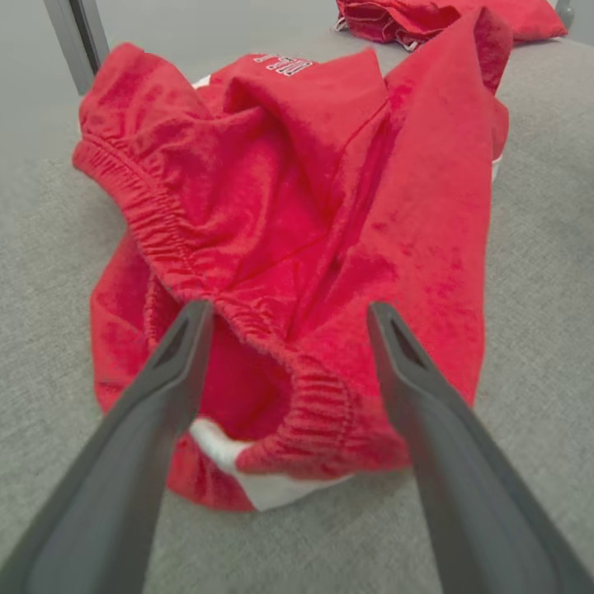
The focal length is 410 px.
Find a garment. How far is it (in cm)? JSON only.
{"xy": [293, 176], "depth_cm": 19.5}
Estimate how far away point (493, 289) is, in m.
0.185
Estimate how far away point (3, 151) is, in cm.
26.6
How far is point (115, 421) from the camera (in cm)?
6.8
